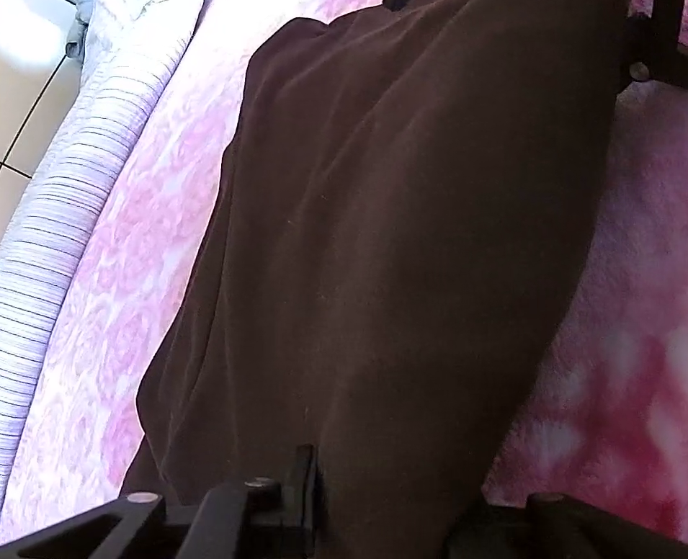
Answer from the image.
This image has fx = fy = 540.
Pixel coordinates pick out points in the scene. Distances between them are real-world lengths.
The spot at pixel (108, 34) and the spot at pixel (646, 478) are 1351 millimetres apart.
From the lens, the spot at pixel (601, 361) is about 125 millimetres away.
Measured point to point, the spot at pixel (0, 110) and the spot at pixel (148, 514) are 2499 millimetres apart.
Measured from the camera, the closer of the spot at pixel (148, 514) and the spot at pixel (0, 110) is the spot at pixel (148, 514).
